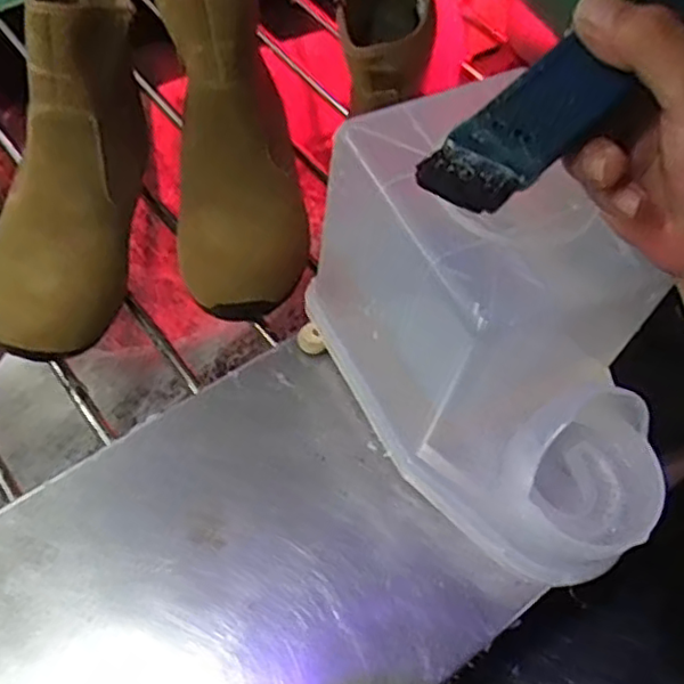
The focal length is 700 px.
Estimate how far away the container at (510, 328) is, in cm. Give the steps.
Endpoints: (339, 127), (649, 539)
Real size ≈ 29.5 cm
Size in the image = √((649 − 339)² + (539 − 127)²) = 516 px
Distance from the camera = focal length × real size ÷ size in the image = 700 × 29.5 ÷ 516 = 40.0 cm
